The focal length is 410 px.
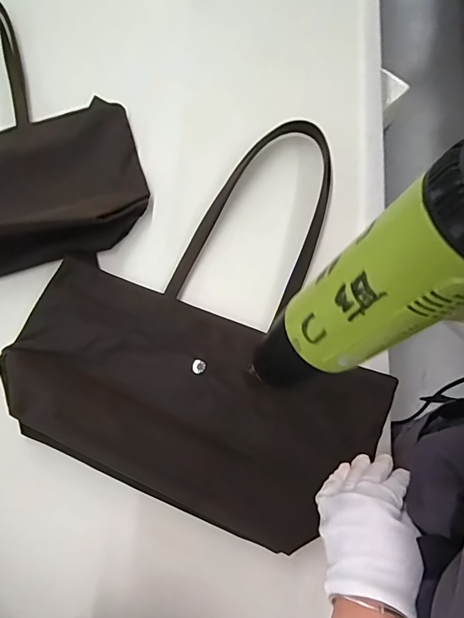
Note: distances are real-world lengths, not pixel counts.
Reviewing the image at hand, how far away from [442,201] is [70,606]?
0.45m

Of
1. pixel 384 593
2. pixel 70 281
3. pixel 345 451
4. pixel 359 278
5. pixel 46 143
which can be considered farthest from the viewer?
pixel 46 143

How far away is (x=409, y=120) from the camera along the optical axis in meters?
1.79

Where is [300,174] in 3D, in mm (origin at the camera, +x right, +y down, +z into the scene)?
(89, -176, 621)

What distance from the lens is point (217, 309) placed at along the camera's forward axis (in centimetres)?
59.7

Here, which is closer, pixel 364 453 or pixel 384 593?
pixel 384 593

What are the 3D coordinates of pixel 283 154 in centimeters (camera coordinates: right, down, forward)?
(6.4, -20.1, 61.6)

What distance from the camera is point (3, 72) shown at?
1.992ft

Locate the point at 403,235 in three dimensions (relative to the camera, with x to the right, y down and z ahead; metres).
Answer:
(0.086, -0.034, 0.232)

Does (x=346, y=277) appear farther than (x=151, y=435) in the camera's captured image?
No

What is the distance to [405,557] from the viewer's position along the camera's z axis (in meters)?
0.31

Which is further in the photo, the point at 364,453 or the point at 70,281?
the point at 70,281

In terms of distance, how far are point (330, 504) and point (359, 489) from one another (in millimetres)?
29

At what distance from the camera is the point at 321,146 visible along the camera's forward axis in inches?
23.42

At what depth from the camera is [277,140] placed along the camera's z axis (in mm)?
606

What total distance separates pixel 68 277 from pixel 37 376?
0.13 meters

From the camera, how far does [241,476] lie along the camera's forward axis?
0.40 meters

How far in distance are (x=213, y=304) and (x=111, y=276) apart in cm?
15.7

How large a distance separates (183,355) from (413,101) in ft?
5.55

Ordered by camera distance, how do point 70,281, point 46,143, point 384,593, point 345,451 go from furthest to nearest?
point 46,143 → point 70,281 → point 345,451 → point 384,593

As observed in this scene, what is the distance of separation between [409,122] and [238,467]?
173.7cm

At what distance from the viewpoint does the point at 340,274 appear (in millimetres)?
274

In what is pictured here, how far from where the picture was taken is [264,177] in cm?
62.3
